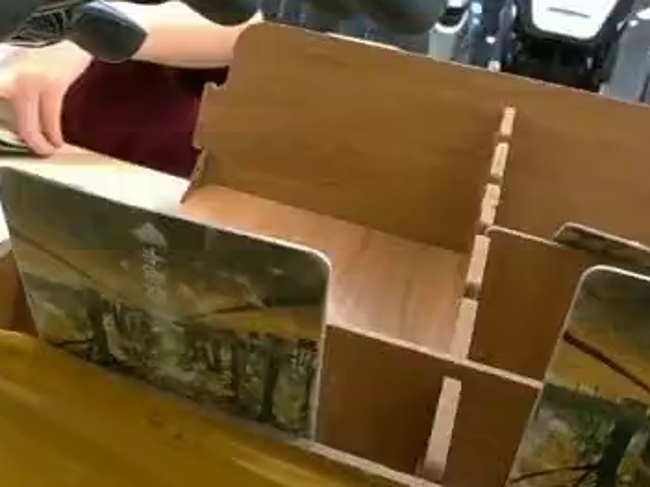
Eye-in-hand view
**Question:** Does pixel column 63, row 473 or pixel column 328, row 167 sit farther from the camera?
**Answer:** Pixel column 328, row 167.

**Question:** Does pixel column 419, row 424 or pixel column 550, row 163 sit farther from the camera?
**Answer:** Pixel column 550, row 163.

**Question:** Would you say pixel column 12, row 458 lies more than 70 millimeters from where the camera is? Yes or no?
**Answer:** Yes.

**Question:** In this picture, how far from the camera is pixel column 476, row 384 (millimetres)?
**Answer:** 152 millimeters.

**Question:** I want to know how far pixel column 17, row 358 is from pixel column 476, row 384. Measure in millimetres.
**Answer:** 84 millimeters.

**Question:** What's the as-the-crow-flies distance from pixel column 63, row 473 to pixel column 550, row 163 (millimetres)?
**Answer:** 182 millimeters.

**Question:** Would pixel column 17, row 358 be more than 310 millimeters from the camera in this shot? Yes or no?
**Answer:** No.

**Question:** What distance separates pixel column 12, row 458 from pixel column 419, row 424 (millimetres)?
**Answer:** 76 millimeters.

